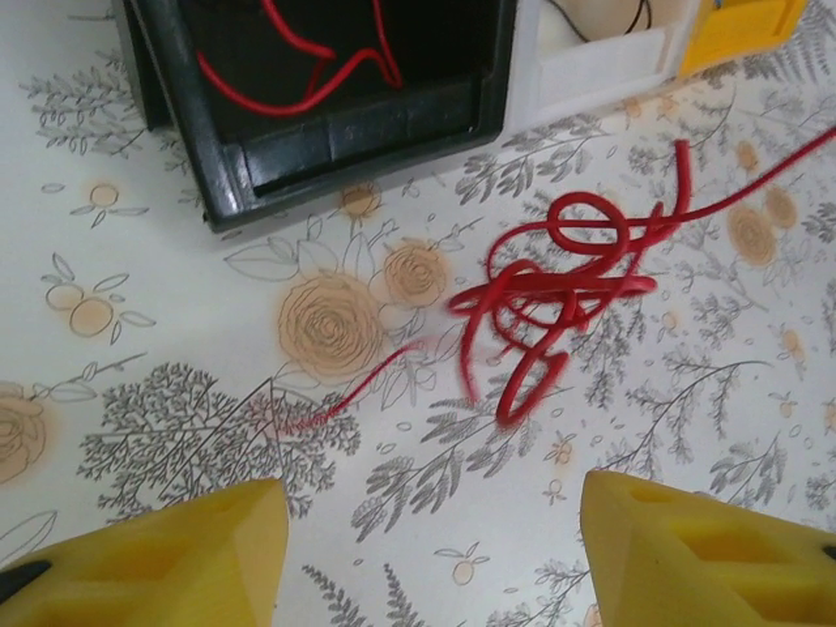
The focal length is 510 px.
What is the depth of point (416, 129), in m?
0.182
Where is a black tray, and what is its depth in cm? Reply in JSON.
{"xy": [259, 166], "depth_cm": 15.4}
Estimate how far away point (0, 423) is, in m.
0.146
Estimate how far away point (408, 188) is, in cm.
21.8
